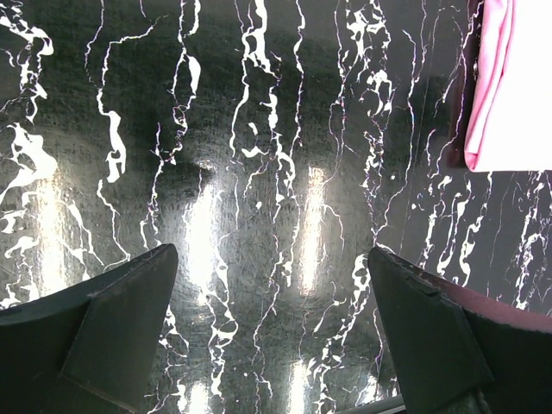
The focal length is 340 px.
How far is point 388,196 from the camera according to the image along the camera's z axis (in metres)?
0.36

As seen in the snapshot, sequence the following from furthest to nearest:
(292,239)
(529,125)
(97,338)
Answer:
(529,125)
(292,239)
(97,338)

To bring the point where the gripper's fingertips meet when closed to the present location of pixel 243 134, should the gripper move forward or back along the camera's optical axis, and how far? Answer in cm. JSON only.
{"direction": "forward", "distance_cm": 13.8}

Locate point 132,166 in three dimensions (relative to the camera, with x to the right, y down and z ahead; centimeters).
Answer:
(-11.2, -3.4, 25.8)

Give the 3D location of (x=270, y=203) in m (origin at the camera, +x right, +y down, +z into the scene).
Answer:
(-0.006, -0.007, 0.311)

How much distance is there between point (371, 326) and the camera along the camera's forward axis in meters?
0.40

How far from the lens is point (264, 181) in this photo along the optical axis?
0.30 meters

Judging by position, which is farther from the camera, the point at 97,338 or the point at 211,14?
the point at 211,14

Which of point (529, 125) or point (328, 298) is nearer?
point (328, 298)

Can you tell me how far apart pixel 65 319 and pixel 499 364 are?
88mm

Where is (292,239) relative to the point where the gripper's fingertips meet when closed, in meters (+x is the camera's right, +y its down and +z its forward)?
(0.017, 0.009, 0.179)

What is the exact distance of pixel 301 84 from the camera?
0.30 meters

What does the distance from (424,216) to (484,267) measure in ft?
0.49

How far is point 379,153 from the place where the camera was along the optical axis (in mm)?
349

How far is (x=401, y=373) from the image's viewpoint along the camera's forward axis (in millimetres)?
113

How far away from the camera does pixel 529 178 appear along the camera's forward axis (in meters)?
0.46

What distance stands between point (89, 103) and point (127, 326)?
198 millimetres

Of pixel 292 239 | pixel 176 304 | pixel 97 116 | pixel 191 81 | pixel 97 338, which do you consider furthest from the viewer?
pixel 292 239

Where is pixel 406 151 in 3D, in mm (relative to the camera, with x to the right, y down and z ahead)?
(140, -64, 362)

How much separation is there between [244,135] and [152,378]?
0.23 meters

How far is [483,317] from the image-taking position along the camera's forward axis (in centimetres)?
7.1

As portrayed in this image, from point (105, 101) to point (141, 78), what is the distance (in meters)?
0.03

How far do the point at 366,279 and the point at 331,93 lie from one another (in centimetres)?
20.3

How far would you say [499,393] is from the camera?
0.07 meters

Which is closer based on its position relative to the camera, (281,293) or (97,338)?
(97,338)

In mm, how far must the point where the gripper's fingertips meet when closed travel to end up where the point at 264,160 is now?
164

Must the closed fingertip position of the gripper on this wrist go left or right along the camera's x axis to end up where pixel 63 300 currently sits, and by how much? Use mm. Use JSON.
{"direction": "left", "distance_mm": 51}
